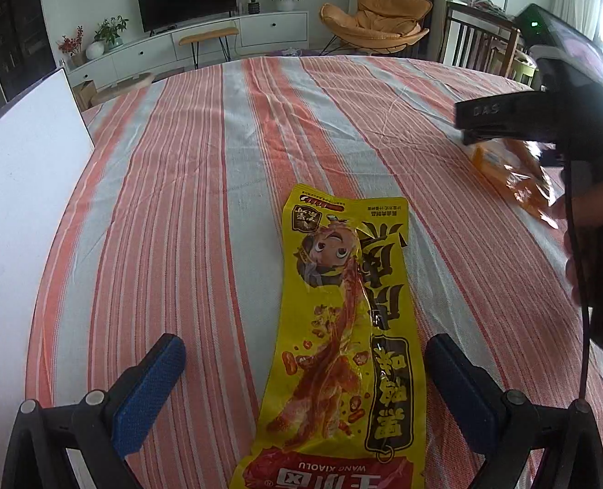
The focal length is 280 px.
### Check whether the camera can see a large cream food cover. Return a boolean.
False

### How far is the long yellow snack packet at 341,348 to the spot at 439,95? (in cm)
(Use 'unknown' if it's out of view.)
33.2 centimetres

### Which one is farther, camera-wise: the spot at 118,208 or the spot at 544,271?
The spot at 118,208

